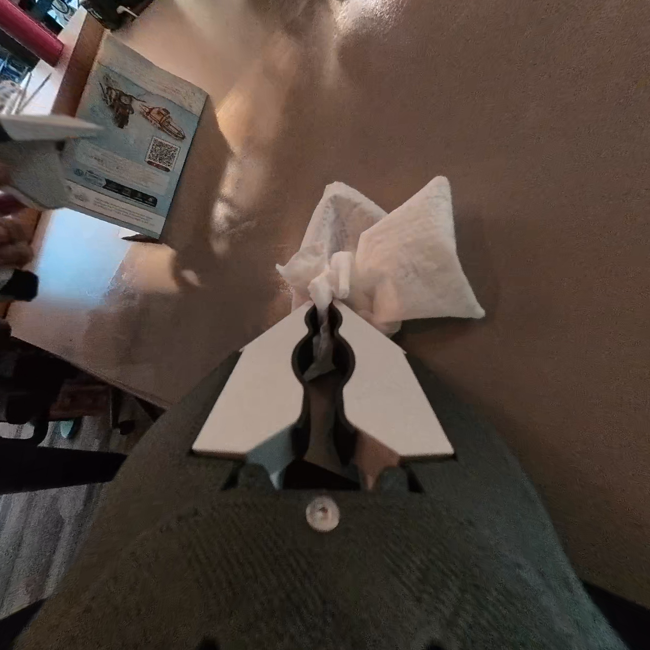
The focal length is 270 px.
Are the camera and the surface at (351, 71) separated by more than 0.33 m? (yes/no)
no
